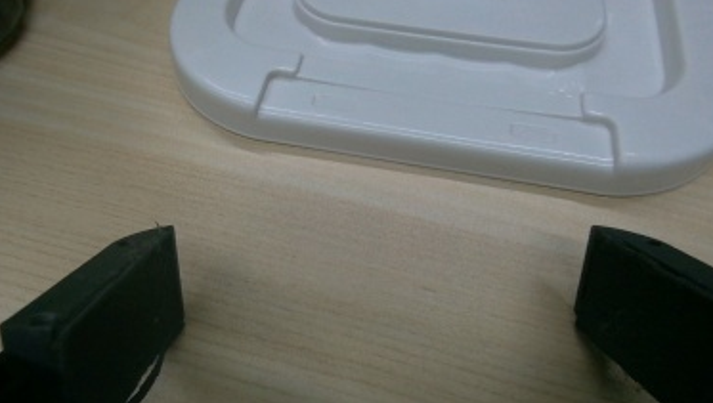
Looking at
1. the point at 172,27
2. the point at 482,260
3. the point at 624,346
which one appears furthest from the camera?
the point at 172,27

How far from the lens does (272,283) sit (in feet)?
0.335

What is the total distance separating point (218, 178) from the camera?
11.6cm

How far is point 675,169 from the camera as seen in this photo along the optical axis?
4.30 inches

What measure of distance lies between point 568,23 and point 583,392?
0.344ft

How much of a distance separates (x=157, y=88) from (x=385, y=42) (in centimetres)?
7.4

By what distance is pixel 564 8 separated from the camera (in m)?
0.133

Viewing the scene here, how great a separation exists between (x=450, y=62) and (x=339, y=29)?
0.036 meters

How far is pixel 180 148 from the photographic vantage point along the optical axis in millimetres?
120

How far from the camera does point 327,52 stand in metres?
0.133

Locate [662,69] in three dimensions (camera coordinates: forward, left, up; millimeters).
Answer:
(129, -92, 40)

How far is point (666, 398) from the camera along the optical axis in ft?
0.222

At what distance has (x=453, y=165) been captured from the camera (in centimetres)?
11.7

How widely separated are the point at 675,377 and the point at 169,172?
120mm

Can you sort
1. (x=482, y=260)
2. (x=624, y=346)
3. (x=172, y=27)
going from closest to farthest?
(x=624, y=346)
(x=482, y=260)
(x=172, y=27)

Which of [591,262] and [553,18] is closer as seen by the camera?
[591,262]

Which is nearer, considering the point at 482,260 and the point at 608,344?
the point at 608,344

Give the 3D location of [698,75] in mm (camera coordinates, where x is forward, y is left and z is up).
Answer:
(120, -95, 35)

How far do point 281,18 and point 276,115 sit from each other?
0.148 feet

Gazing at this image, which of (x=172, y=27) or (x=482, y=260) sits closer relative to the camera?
(x=482, y=260)

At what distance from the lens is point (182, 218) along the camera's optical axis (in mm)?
110

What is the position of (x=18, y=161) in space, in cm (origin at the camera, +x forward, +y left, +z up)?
(11.7, 9.9, 1.2)

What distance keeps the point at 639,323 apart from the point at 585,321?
0.020 metres
